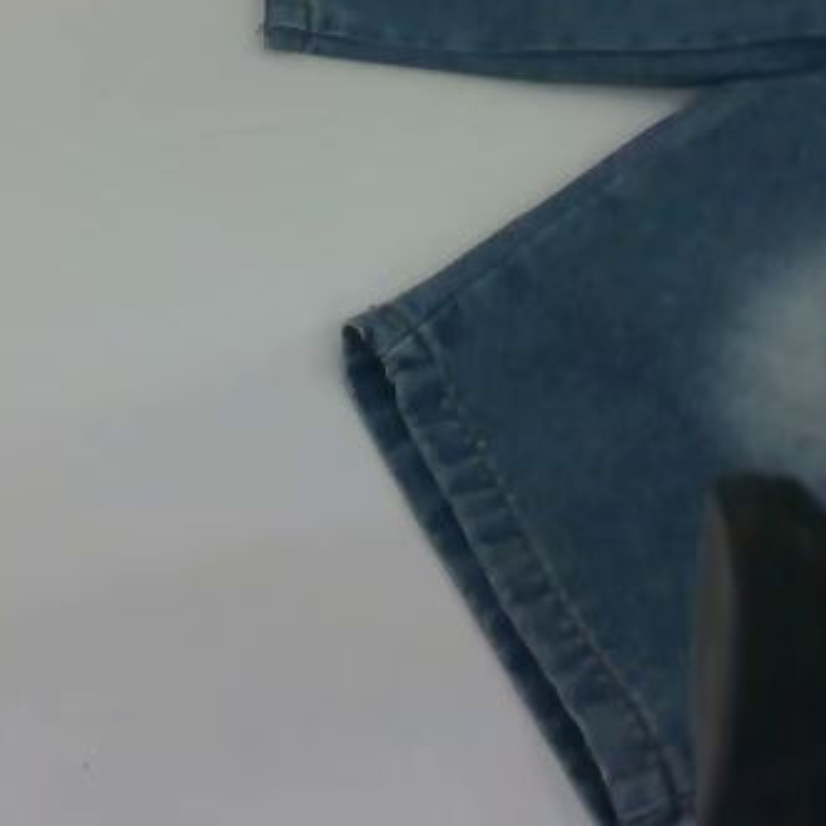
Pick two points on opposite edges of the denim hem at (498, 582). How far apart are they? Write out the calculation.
Physical size ≈ 2.6 cm
Endpoints: (467, 601), (542, 558)
Size in the image = √((542 − 467)² + (601 − 558)²) = 86 px
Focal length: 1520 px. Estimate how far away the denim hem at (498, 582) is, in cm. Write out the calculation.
Distance = focal length × physical size / size in the image = 1520 × 2.6 / 86 = 46.0 cm
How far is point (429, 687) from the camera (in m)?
0.440
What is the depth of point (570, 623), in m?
0.443
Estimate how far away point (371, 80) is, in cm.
58.4
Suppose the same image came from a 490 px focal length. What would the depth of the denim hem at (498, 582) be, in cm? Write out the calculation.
Distance = focal length × physical size / size in the image = 490 × 2.6 / 86 = 14.8 cm
